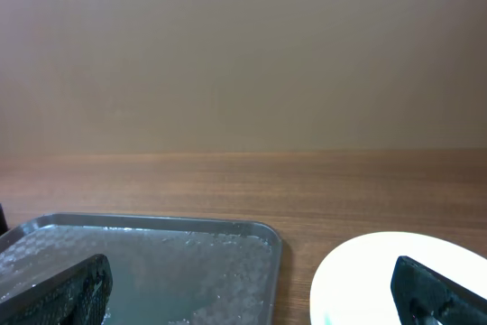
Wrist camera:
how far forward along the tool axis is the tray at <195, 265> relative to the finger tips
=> ~19.3 centimeters
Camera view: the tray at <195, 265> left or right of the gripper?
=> Left
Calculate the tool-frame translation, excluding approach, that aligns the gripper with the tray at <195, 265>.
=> Left by 6.9 centimeters; down by 18.6 centimeters
